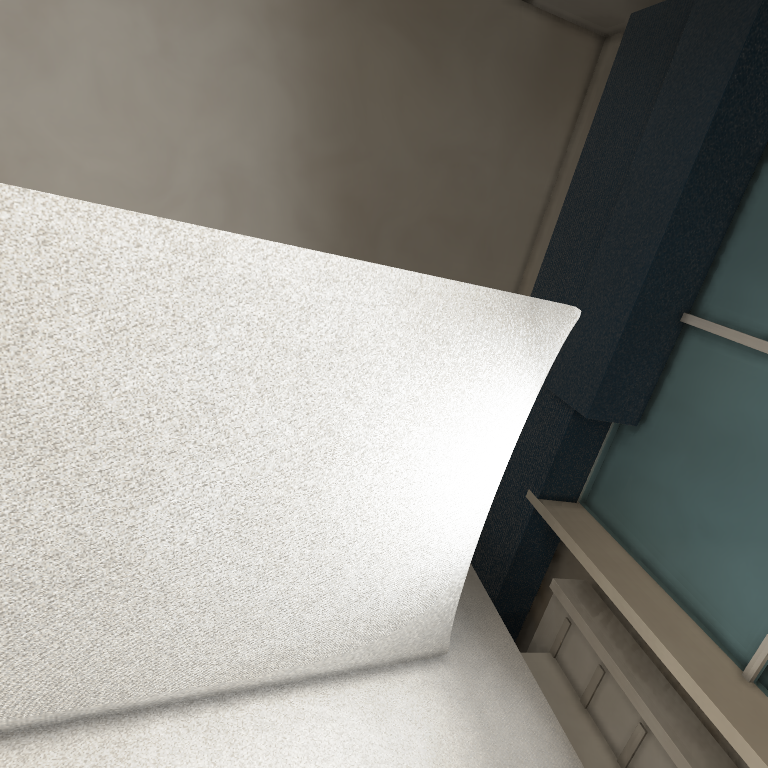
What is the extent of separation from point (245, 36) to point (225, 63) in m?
0.131

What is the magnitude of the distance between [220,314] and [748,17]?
5.449 ft

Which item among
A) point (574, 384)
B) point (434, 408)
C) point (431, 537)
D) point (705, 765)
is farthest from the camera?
point (574, 384)

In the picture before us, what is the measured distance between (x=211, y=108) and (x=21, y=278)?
178.7 cm

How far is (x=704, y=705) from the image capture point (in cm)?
130.0

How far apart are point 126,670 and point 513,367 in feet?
3.347

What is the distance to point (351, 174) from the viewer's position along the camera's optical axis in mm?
2439

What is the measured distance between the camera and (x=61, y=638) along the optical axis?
3.219 feet

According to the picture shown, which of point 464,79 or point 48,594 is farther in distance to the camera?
point 464,79

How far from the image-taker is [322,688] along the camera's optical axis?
1.340m

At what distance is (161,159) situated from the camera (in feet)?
7.354

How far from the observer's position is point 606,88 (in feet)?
6.714

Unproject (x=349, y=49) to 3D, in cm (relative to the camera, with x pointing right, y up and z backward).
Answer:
(-14.5, 140.7, -224.9)

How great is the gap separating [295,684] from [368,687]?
0.622 ft

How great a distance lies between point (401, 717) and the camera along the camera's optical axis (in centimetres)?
132.3

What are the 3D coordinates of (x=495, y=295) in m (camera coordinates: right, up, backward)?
(0.229, 0.182, -1.099)

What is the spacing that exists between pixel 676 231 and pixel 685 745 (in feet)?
4.729

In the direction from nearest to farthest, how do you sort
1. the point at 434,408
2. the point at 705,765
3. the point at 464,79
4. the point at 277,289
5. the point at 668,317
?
1. the point at 277,289
2. the point at 434,408
3. the point at 705,765
4. the point at 668,317
5. the point at 464,79

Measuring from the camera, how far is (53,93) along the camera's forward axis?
207.3 centimetres

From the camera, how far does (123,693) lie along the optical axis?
43.84 inches

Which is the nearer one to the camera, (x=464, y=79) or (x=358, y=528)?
(x=358, y=528)

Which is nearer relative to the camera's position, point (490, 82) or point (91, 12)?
point (91, 12)

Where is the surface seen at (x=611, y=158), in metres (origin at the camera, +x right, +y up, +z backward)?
(0.831, 0.824, -1.953)
